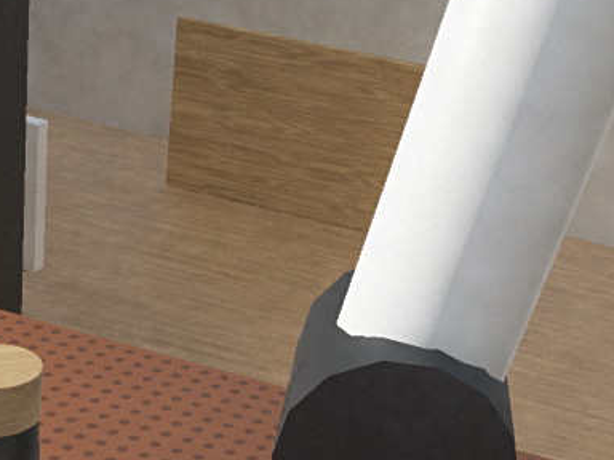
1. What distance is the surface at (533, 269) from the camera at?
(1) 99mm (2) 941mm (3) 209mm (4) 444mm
4
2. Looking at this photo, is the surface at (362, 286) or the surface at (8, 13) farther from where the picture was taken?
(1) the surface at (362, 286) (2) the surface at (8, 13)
2
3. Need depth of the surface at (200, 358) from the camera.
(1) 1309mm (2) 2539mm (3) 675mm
2
